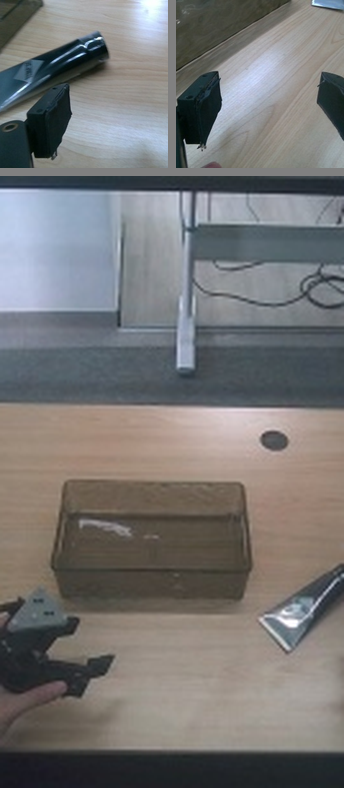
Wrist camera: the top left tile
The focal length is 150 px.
sensor-to-table at [142, 52] distance (meters) = 0.196
depth to the point at [147, 15] (meters) = 0.242
distance from camera to the point at [62, 82] (meters) = 0.182
the point at [95, 50] vs the point at [35, 15] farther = point at [35, 15]
nearer item, the point at [27, 103] vs the point at [158, 32] = point at [27, 103]
the table at [142, 52] to the point at [35, 15] straight line (meters) = 0.198
the point at [109, 67] z-depth (meters) = 0.190
